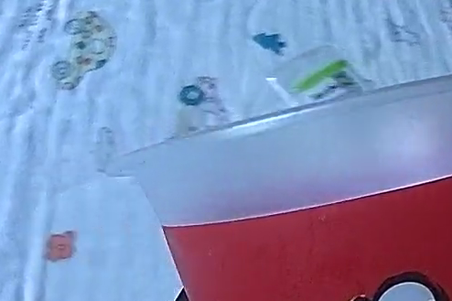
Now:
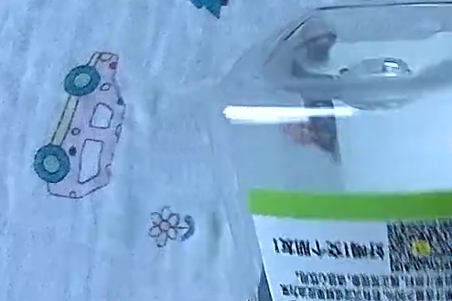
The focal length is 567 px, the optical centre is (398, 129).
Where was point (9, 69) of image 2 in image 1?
[135, 87]
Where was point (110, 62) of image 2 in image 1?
[210, 83]
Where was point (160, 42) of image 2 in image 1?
[244, 70]
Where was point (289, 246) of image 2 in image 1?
moved
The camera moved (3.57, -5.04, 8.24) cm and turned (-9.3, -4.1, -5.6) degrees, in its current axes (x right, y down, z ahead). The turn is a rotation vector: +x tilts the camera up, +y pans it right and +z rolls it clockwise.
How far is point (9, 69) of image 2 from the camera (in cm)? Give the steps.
In image 1: (135, 87)
Lens distortion: too large to triangulate
Depth by eye ≈ 16.5 cm
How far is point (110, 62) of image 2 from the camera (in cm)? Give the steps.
In image 1: (210, 83)
Lens distortion: too large to triangulate
Depth by eye ≈ 18.6 cm
